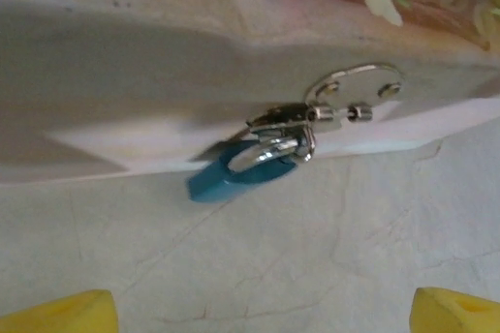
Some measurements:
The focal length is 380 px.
fingertip-to-tiny blue padlock near (219, 180) displacement: Left 0.011m, then up 0.024m, then forward 0.022m
sideways offset of the hasp near (348, 99) from fingertips: Right 0.017m
wrist-cam gripper alignment to the pink tin near (130, 77): Left 0.019m, then up 0.060m
depth at the pink tin near (130, 77): 0.054m
fingertip plane to the hasp near (348, 99): 0.006m
vertical aim offset for the hasp near (348, 99), gripper frame: Up 0.051m
